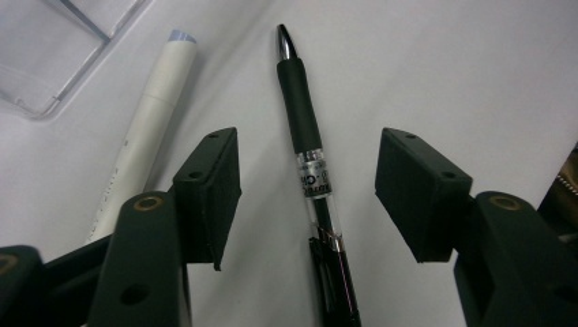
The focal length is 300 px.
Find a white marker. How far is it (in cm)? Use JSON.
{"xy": [161, 94], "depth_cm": 11.5}
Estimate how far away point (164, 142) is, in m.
0.125
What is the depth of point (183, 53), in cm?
11.6
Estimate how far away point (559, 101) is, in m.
0.148
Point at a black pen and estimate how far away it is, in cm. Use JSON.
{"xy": [326, 241], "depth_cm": 12.5}
